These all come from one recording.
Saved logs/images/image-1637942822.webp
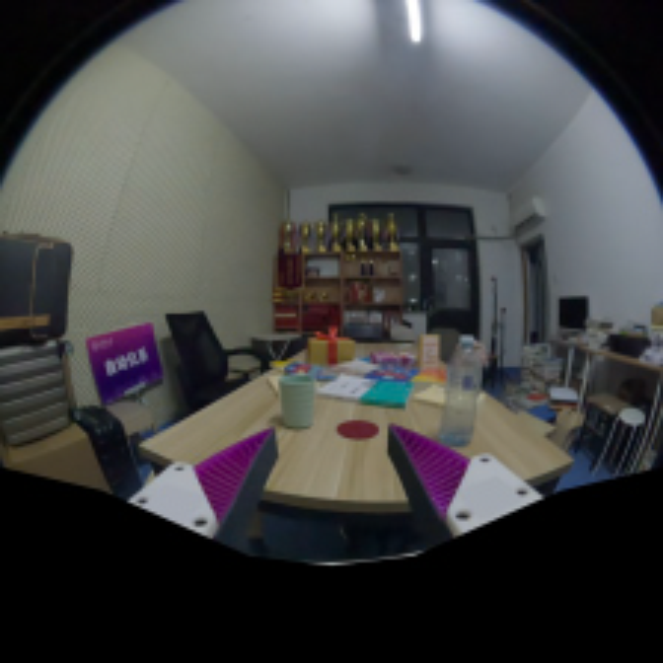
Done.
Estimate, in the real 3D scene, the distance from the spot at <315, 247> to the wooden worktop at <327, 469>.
3.7 m.

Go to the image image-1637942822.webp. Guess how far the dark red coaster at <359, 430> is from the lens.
0.5 m.

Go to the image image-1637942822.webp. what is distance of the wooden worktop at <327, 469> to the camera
0.4 m.

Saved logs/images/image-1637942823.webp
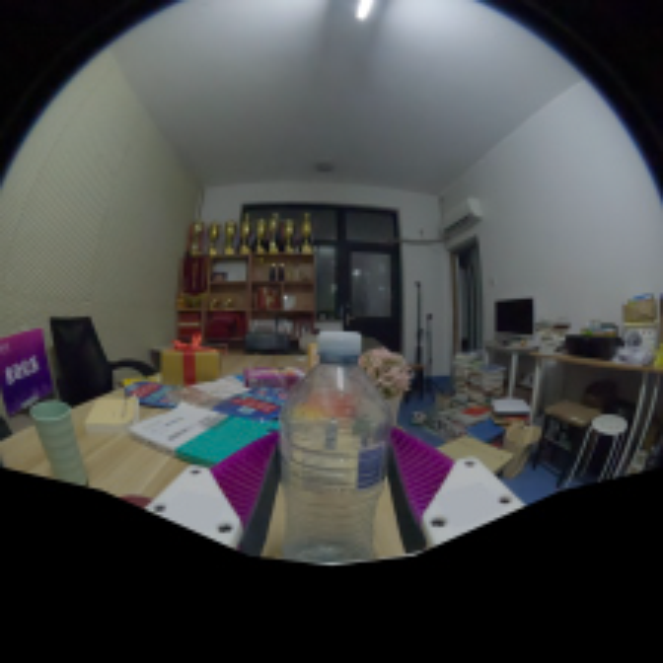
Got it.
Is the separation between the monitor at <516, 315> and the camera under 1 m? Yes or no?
No.

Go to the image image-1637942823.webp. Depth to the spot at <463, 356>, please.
2.2 m.

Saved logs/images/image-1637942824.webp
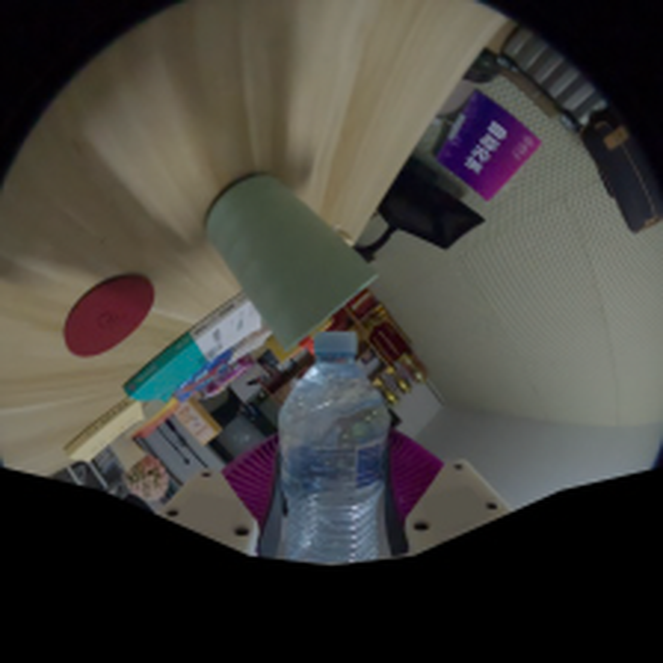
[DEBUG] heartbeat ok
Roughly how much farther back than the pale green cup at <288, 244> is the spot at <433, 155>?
1.1 m.

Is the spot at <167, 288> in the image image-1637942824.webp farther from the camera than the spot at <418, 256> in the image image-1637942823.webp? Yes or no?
No.

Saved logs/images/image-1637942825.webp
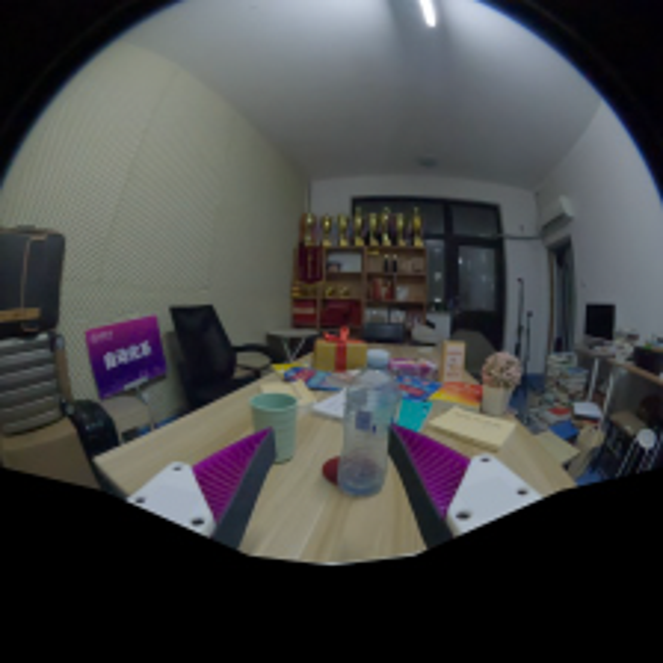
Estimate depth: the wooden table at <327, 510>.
0.3 m.

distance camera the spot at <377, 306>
3.5 m.

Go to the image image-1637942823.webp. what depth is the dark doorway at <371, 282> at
3.6 m.

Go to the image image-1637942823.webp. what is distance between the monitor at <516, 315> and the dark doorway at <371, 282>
2.1 m.

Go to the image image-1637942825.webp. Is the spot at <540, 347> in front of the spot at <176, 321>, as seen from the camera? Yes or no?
No.

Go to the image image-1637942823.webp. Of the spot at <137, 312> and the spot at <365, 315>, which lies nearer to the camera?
The spot at <137, 312>.

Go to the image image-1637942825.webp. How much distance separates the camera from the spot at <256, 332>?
2.8 m.

